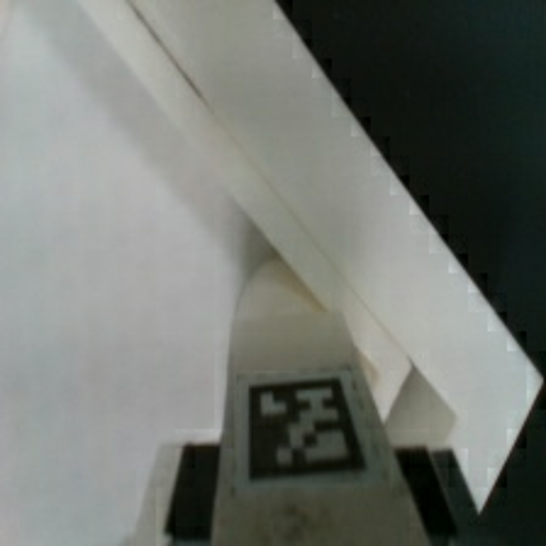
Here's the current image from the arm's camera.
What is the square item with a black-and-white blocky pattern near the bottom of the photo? A fiducial marker tag
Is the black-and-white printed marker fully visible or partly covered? Fully visible
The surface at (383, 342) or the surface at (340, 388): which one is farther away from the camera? the surface at (383, 342)
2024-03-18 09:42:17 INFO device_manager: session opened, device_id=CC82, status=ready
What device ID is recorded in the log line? CC82
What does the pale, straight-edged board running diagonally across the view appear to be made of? Possibly wood or plastic, painted white
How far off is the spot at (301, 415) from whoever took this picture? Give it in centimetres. 7.0 cm
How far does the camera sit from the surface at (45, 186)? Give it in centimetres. 12.0 cm
